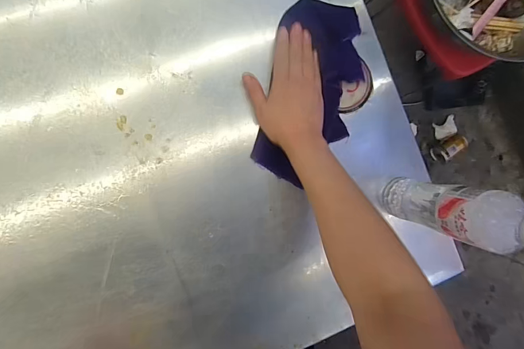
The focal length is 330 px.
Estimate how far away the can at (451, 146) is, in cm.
100.1
